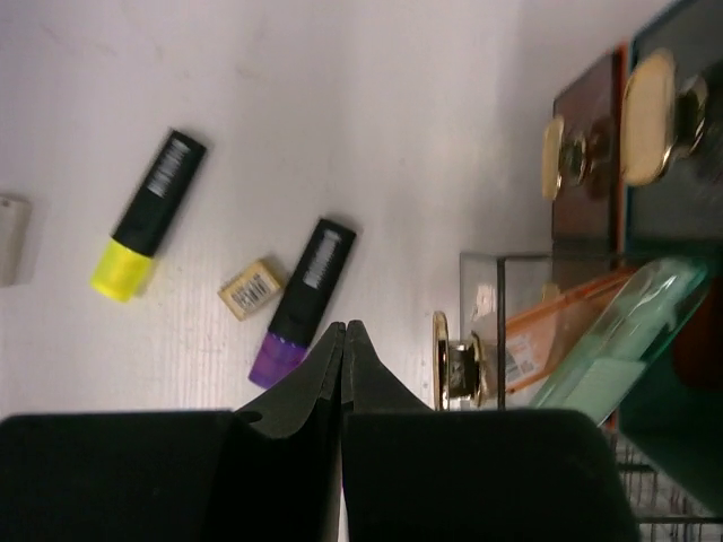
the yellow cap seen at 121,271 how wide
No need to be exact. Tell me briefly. Best guess: 3 cm.
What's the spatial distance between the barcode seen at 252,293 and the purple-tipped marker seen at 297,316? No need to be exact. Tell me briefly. Close to 3 cm.
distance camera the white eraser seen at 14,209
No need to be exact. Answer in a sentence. It's about 26 cm away.
